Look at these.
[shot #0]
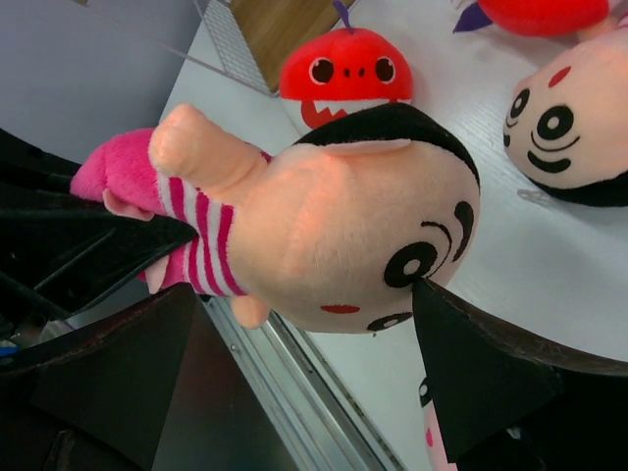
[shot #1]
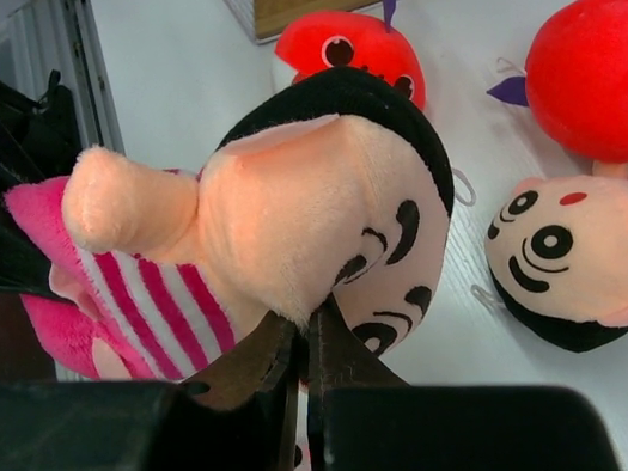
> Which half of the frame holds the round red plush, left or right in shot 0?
right
